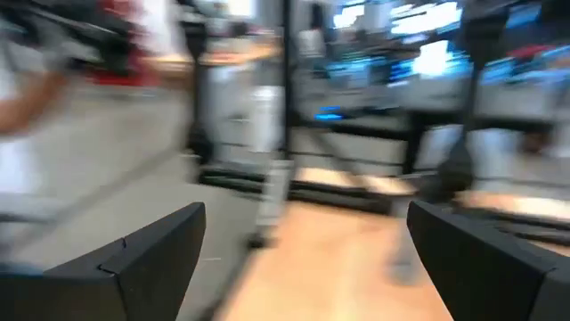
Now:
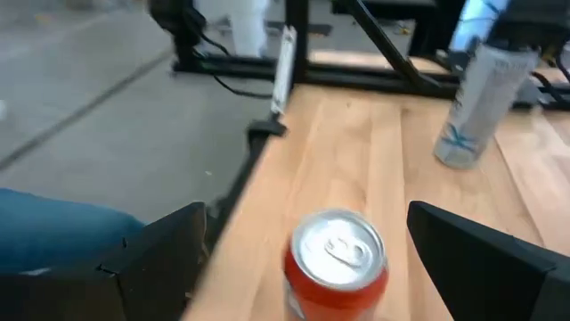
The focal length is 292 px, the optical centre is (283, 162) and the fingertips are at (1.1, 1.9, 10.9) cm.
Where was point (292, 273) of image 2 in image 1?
out of view
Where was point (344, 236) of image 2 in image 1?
out of view
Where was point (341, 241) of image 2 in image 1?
out of view
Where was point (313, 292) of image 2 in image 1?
out of view
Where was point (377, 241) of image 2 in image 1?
out of view
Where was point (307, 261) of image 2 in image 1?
out of view
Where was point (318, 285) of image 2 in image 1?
out of view
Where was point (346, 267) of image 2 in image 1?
out of view
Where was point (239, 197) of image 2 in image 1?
[223, 307]
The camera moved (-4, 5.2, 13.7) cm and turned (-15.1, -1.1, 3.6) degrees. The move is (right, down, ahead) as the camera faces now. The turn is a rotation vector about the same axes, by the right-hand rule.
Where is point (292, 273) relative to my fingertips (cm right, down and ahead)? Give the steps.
Match in image 1: out of view, so can't triangulate
Depth ≈ 16.5 cm
Right of the camera = (x − centre x) × depth / focal length = (292 − 283) × 16.5 / 292 = 0.5 cm
Down from the camera = (y − centre y) × depth / focal length = (273 − 162) × 16.5 / 292 = 6.3 cm
Offset = (right, down, depth) − fingertips = (0.5, 6.3, 16.5) − (1.1, 1.9, 10.9) = (-0.6, 4.4, 5.6) cm
Between the fingers? no
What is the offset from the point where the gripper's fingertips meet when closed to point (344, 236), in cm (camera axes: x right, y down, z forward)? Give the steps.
Match in image 1: out of view, so can't triangulate
Depth ≈ 17.3 cm
Right of the camera = (x − centre x) × depth / focal length = (344 − 283) × 17.3 / 292 = 3.6 cm
Down from the camera = (y − centre y) × depth / focal length = (236 − 162) × 17.3 / 292 = 4.4 cm
Offset = (right, down, depth) − fingertips = (3.6, 4.4, 17.3) − (1.1, 1.9, 10.9) = (2.5, 2.5, 6.4) cm
Between the fingers? no
